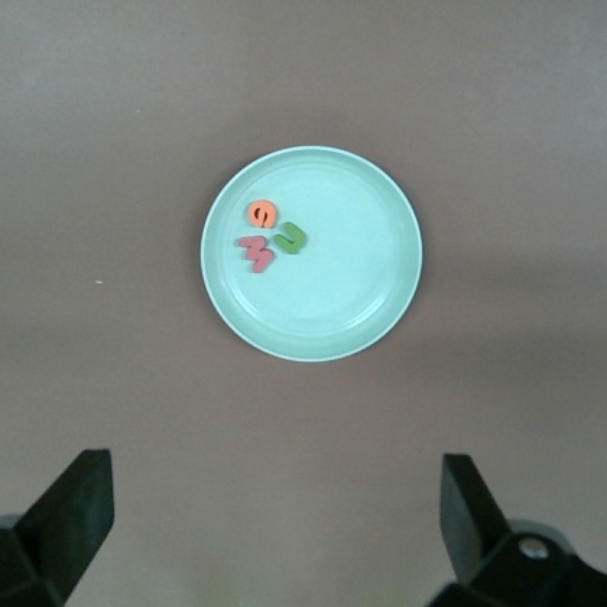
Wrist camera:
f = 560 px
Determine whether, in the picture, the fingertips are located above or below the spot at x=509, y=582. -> The fingertips appear above the spot at x=509, y=582 in the picture.
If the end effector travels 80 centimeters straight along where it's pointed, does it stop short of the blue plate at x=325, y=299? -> nope
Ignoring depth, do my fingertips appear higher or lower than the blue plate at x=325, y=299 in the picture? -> The fingertips are lower in the picture.
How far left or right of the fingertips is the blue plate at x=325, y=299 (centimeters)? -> It comes to 2.1 centimeters right.
